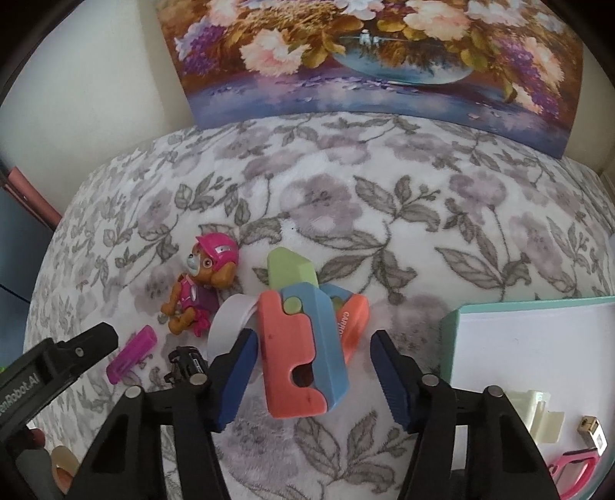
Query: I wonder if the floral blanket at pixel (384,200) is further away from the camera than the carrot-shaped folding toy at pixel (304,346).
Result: Yes
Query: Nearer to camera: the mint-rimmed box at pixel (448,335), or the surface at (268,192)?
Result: Pretty sure it's the mint-rimmed box at pixel (448,335).
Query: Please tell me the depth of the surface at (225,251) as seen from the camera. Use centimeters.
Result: I'd estimate 16.0 centimeters.
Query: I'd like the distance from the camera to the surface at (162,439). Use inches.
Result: It's 5.1 inches away.
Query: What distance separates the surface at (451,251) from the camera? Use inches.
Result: I'd say 6.3 inches.
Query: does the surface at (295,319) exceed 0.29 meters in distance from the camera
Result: No
